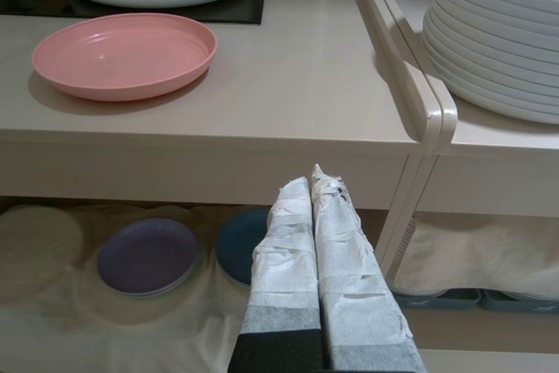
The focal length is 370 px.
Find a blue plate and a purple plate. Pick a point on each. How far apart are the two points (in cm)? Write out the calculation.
Blue plate: pixel (238, 245), depth ≈ 75.2 cm
Purple plate: pixel (149, 256), depth ≈ 74.7 cm
Gap in the image plane ≈ 18.3 cm
Depth gap = 75.2 - 74.7 = 0.5 cm
Straight-line distance = √(gap in the image plane² + depth gap²) = √(18.3² + 0.5²) = 18.3 cm
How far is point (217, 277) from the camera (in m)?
0.71
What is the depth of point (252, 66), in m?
0.44
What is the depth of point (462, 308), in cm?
75.7
